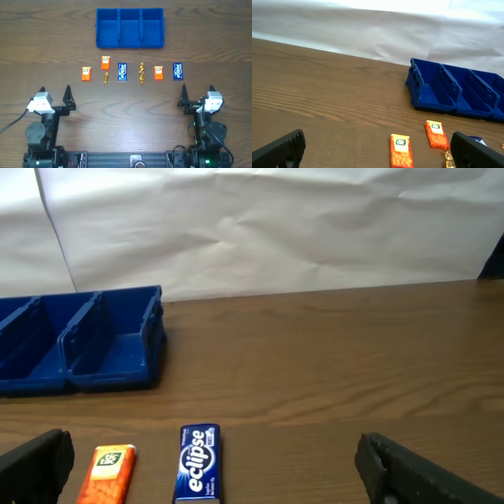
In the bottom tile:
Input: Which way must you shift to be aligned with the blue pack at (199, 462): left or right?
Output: Left
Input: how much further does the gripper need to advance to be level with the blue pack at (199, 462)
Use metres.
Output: Roughly 0.109 metres
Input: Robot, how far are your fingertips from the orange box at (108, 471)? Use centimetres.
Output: Roughly 21.2 centimetres
